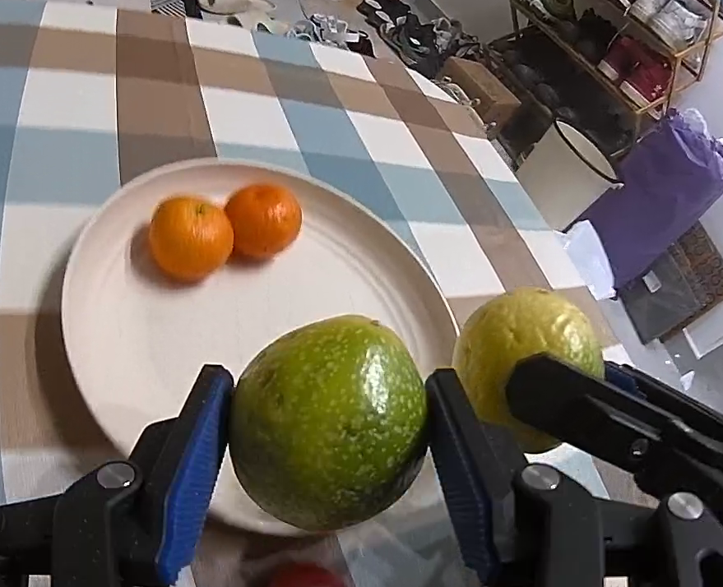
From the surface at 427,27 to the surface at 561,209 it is 1.13 m.
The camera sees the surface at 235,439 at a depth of 0.11 m.
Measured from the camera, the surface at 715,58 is 1.29 m away.
